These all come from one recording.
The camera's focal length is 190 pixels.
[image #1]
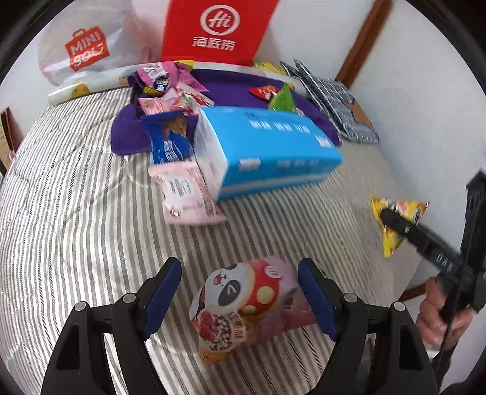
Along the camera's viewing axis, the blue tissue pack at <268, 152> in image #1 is 0.149 metres out.
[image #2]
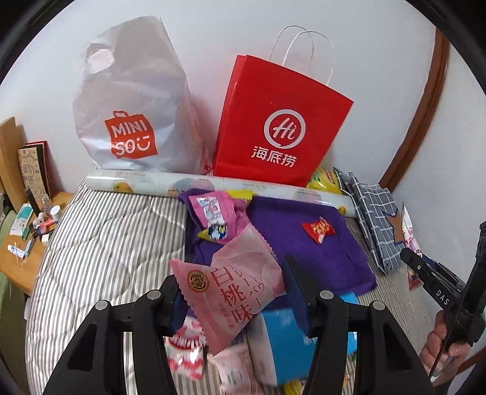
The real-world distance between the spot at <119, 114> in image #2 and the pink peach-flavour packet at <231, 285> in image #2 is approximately 0.294 metres.
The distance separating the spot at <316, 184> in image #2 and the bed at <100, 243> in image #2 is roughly 0.481 metres.
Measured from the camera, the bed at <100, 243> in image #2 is 0.225 metres away.
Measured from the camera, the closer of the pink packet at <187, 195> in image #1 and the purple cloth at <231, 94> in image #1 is the pink packet.
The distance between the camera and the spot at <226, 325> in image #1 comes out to 0.085 metres.
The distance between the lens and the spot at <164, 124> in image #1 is 0.156 metres.
